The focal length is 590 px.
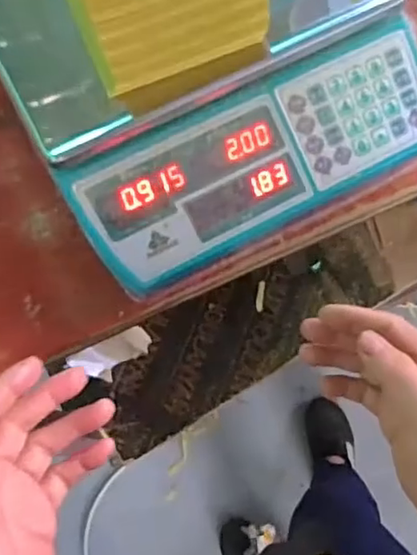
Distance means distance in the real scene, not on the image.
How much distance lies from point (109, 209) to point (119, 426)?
624 millimetres

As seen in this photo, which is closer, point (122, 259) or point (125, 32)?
point (125, 32)

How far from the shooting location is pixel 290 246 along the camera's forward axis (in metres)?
0.495

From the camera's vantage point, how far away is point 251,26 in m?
0.408

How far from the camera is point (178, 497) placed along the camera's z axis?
1.270 meters

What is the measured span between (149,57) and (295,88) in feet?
0.378

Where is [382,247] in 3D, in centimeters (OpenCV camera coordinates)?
(28.1, -4.8, 90.8)

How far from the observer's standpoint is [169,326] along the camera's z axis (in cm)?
103.7

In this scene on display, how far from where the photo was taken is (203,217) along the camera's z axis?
0.458 metres

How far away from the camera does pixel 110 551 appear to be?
122.5 centimetres

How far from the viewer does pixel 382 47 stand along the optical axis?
0.452m

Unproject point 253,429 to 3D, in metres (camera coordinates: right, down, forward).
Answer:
(0.103, 0.336, 1.288)

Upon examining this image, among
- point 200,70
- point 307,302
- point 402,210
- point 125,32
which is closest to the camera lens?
point 125,32

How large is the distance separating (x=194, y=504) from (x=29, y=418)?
98.4 cm

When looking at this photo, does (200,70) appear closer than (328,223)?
Yes

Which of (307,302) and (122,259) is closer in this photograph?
(122,259)

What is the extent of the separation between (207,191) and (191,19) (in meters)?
0.122

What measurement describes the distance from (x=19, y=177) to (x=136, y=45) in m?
0.205

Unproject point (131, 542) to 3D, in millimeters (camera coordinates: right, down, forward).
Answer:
(-151, 545, 1236)

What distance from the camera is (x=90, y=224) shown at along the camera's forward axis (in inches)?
17.65

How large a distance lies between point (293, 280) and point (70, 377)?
2.229 ft

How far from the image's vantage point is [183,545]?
1.249 m

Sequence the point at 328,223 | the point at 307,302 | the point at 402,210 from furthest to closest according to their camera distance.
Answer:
1. the point at 307,302
2. the point at 402,210
3. the point at 328,223
